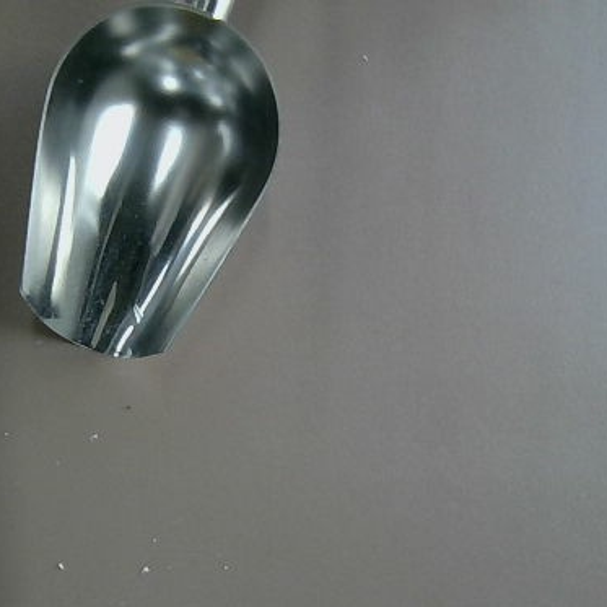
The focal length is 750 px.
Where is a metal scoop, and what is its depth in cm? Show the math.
Pixel: (158, 122)
Edge pixels: (36, 160), (262, 189)
Span in pixels = √((262 − 36)² + (189 − 160)²) = 228 px
Real span ≈ 9.5 cm
Depth = focal length × real span ÷ span in pixels = 750 × 9.5 ÷ 228 = 31.2 cm
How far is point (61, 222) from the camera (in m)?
0.322
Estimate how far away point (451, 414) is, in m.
0.371
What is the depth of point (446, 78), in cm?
36.3
